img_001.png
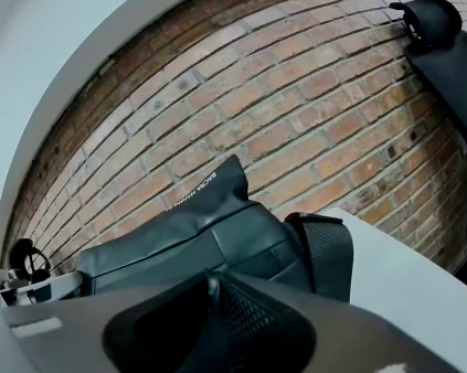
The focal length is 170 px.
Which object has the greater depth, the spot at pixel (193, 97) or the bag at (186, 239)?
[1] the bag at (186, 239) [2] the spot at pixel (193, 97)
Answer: [2] the spot at pixel (193, 97)
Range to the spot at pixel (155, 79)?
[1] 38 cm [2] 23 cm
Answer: [1] 38 cm
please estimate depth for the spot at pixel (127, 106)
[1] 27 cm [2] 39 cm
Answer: [2] 39 cm
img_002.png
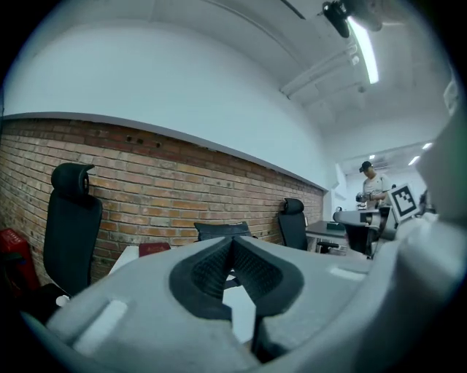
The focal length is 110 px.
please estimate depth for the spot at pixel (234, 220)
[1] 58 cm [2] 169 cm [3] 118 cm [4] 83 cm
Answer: [4] 83 cm
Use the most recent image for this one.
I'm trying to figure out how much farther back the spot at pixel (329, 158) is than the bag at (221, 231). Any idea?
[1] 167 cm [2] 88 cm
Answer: [1] 167 cm
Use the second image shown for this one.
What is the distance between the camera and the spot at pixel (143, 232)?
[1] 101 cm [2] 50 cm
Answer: [2] 50 cm
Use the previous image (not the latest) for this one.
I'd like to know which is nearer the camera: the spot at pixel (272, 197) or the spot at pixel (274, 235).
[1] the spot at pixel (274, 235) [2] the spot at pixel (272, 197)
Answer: [1] the spot at pixel (274, 235)
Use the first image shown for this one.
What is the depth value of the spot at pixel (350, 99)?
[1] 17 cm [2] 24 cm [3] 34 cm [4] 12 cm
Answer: [3] 34 cm
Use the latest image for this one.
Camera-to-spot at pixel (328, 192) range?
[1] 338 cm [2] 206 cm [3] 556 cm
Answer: [2] 206 cm
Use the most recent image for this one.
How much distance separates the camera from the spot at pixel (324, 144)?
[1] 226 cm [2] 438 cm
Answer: [1] 226 cm
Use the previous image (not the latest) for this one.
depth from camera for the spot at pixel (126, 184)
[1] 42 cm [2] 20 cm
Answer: [1] 42 cm
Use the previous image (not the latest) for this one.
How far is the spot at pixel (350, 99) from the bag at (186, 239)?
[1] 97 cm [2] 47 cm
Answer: [2] 47 cm
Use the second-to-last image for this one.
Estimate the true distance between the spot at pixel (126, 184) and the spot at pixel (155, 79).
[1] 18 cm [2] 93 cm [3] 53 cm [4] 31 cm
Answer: [4] 31 cm
